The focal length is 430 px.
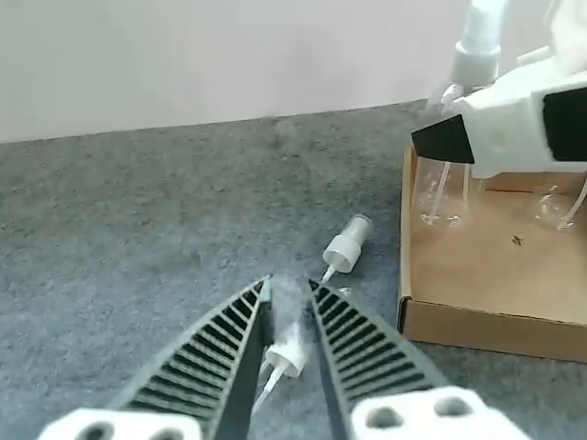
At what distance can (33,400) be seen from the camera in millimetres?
254

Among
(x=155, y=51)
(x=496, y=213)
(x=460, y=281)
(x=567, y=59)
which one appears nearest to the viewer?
(x=567, y=59)

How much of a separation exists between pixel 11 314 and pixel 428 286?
0.287 meters

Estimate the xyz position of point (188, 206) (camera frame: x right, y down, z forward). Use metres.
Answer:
(-0.090, -0.012, 0.368)

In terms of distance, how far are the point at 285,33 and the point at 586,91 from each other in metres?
0.314

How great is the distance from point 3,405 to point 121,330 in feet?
0.247

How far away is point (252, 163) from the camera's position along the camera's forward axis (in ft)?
1.324

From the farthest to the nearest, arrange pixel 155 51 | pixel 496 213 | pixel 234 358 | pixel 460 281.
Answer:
pixel 155 51
pixel 496 213
pixel 460 281
pixel 234 358

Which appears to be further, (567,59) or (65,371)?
(65,371)

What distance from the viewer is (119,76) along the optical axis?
43.2 centimetres

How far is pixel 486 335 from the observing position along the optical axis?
235mm

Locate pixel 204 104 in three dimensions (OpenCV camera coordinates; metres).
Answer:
(-0.093, -0.121, 0.452)

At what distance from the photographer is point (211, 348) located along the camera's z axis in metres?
0.104

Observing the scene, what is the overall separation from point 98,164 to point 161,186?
83 millimetres

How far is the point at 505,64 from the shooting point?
43.0 centimetres

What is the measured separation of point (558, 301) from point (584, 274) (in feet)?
0.104

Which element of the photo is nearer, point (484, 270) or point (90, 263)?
point (484, 270)

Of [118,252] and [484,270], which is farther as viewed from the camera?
[118,252]

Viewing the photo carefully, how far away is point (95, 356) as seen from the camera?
271 mm

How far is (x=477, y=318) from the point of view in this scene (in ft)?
0.741

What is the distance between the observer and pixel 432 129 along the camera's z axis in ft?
0.710

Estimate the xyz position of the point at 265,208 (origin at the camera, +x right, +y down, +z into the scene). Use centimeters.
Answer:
(-2.3, -1.0, 35.7)

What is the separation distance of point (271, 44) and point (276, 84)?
39 millimetres
